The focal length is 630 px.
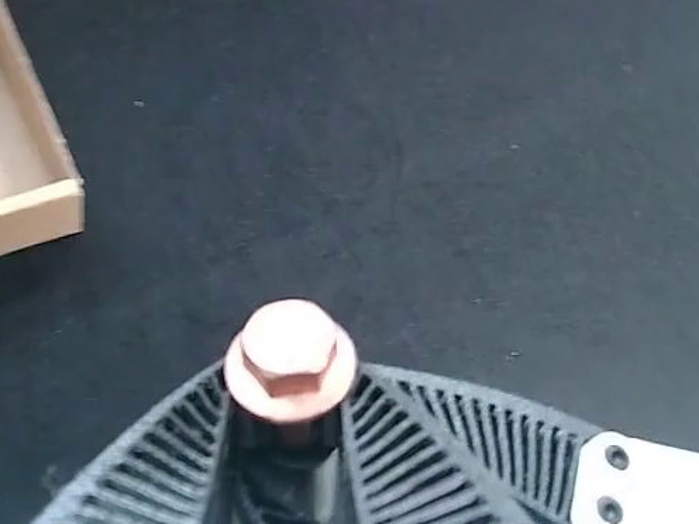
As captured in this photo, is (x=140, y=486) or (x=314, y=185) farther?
(x=314, y=185)

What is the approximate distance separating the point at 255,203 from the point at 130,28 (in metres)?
0.12

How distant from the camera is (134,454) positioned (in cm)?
9.6

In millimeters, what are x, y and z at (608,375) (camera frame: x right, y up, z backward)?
(139, -61, -340)

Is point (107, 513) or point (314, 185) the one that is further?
point (314, 185)

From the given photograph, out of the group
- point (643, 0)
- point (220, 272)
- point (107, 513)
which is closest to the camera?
point (107, 513)

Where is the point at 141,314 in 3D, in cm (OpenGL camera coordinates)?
(-9.6, -2.5, -29.5)

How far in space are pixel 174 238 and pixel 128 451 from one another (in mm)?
225

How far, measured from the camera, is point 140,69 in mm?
335

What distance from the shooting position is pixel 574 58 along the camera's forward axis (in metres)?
0.41

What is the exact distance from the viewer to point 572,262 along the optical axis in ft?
1.17

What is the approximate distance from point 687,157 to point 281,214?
26.1cm

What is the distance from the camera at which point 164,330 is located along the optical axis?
0.968 feet

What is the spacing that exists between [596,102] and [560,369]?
0.570 feet

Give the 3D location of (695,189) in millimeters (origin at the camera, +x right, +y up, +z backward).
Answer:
(214, 45, -395)

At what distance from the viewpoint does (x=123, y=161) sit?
1.044 feet

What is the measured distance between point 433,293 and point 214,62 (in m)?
0.17

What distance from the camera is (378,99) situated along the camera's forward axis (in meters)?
0.36

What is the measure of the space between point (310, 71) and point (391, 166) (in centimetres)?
7.0

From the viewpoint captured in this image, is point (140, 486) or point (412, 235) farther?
point (412, 235)

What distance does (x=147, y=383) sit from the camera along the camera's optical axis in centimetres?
28.5

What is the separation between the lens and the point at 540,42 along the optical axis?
40.4 cm

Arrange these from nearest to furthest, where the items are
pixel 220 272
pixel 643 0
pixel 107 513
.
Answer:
1. pixel 107 513
2. pixel 220 272
3. pixel 643 0
